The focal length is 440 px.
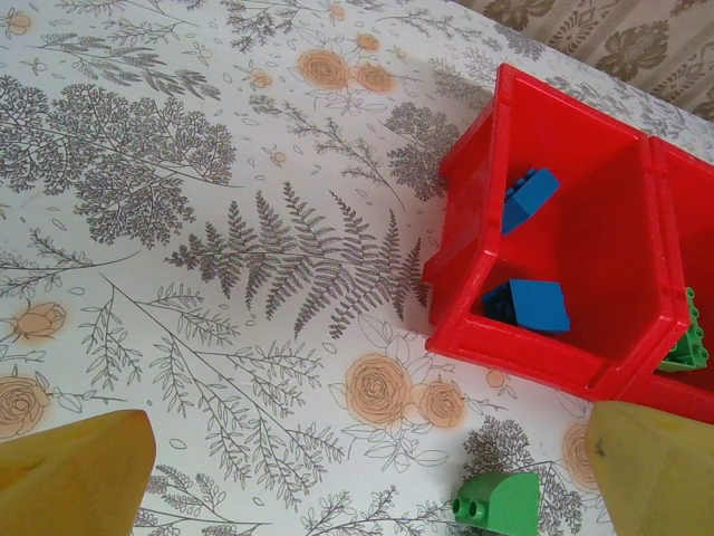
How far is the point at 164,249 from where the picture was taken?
241mm

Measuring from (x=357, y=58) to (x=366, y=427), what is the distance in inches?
10.99

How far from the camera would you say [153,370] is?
0.216 metres

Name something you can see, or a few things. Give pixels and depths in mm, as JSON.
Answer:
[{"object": "red tray", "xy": [559, 346], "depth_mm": 245}, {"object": "table", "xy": [223, 223], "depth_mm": 258}, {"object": "blue blocks", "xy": [536, 305], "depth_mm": 266}, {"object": "green block", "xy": [497, 508], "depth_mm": 212}]

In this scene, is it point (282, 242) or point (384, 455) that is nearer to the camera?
point (384, 455)

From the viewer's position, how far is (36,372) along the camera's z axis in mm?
200

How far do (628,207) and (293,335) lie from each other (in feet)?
0.754

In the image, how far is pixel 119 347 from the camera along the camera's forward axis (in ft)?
0.705

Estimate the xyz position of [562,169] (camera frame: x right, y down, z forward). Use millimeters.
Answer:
(153, -75, 326)

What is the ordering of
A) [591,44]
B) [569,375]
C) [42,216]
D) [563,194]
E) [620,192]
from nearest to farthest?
[42,216]
[569,375]
[620,192]
[563,194]
[591,44]

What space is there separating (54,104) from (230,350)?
0.588 ft

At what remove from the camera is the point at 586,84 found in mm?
442

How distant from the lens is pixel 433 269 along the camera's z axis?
0.270 metres

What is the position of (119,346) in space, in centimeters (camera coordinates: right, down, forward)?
(-12.0, 3.9, 21.5)

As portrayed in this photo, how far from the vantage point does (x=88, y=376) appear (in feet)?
0.676

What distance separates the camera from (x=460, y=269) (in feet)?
0.776

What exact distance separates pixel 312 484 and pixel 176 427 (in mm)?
73

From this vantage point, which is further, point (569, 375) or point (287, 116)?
point (287, 116)
